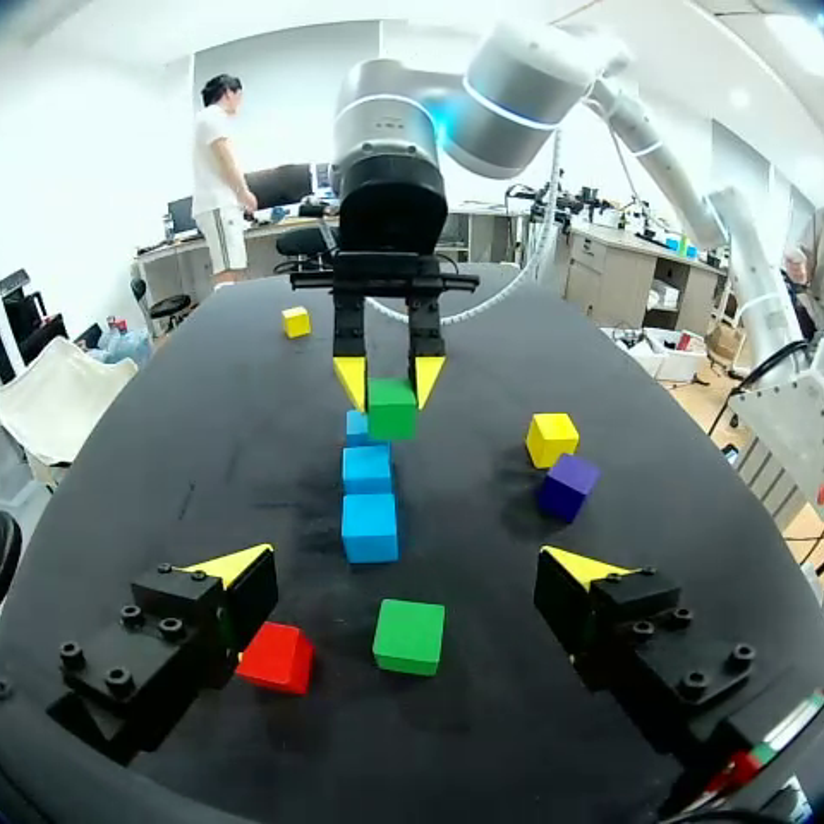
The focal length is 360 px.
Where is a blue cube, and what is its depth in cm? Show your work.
Pixel: (371, 541)
Endpoints: (342, 528), (395, 528)
Size in pixels = 395 - 342 = 53 px
Actual size ~ 3.0 cm
Depth = focal length * actual size / size in pixels = 360 * 3.0 / 53 = 20.4 cm
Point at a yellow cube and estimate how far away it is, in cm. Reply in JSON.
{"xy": [553, 436], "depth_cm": 25.2}
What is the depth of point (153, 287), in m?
2.259
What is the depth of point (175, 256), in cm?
239.2
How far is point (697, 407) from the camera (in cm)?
161.4
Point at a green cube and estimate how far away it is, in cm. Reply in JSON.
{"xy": [409, 627], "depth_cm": 14.8}
